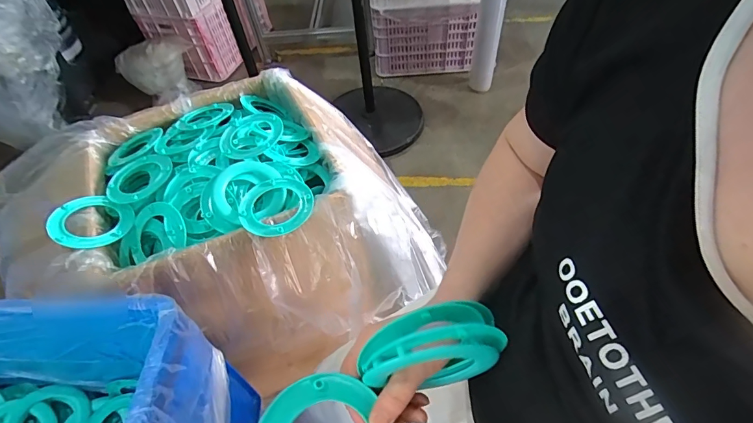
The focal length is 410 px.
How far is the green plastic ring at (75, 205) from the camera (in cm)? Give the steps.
Edge pixels: (45, 229), (135, 214)
Physical span ≈ 13.3 cm
Apparent span = √((135 - 45)² + (229 - 214)²) = 91 px
Depth = focal length × physical span / apparent span = 410 × 13.3 / 91 = 59.9 cm
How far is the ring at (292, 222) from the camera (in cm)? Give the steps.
Edge pixels: (238, 207), (313, 207)
Physical span ≈ 10.9 cm
Apparent span = 313 - 238 = 75 px
Depth = focal length × physical span / apparent span = 410 × 10.9 / 75 = 59.6 cm
